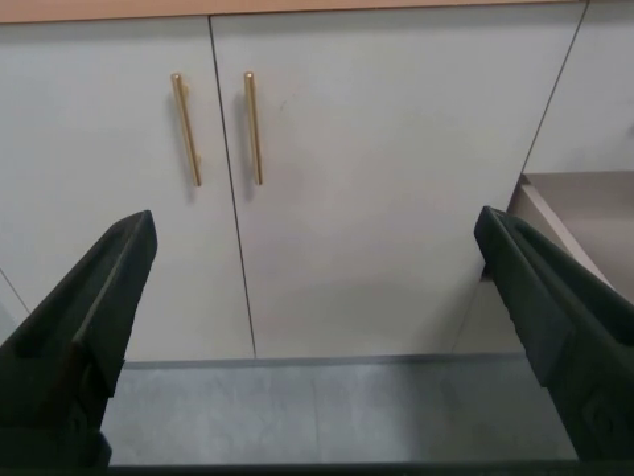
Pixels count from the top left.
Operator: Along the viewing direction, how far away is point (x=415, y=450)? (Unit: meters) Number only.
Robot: 0.845
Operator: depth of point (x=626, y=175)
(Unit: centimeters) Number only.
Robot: 72.1
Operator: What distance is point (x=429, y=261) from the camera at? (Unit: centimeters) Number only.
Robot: 70.4
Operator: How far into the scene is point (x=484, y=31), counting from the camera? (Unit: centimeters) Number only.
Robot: 46.7
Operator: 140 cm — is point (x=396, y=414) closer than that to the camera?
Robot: yes
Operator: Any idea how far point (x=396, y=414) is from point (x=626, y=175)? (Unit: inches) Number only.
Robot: 23.5
